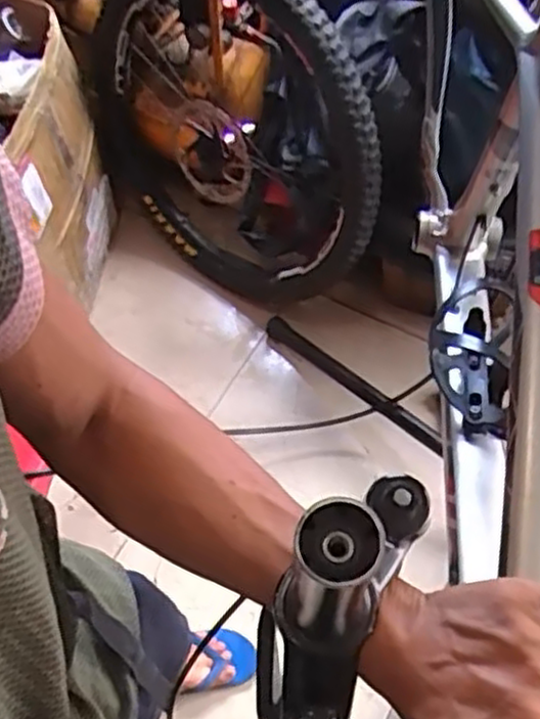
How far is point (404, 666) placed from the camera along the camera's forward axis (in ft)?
1.280

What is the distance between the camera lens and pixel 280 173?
60.08 inches

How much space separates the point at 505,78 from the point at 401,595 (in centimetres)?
122.2

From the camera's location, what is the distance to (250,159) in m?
1.514

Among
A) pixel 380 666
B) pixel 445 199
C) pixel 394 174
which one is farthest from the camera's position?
pixel 394 174

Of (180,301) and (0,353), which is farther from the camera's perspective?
(180,301)

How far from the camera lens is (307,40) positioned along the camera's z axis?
1.283m

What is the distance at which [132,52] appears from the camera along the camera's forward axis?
160.4 cm

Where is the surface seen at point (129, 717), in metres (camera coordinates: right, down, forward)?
(-0.112, 0.286, 0.582)

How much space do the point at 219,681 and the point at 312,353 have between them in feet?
2.295

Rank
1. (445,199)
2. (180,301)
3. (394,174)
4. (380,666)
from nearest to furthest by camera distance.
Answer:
1. (380,666)
2. (445,199)
3. (394,174)
4. (180,301)

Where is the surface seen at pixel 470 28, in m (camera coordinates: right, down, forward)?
(0.359, -0.580, 1.395)

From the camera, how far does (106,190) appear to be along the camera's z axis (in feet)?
5.798

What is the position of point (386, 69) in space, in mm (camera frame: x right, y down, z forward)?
(202, -491, 1351)

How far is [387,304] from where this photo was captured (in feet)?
5.734

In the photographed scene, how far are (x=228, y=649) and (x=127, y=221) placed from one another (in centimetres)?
101.8

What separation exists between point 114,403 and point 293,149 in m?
1.258

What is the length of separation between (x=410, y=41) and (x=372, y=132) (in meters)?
0.173

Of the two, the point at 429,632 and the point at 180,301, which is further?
the point at 180,301

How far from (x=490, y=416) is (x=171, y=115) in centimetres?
122.4

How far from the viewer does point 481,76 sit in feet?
4.695

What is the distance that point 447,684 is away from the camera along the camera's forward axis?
0.372 m

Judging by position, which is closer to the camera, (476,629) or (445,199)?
(476,629)
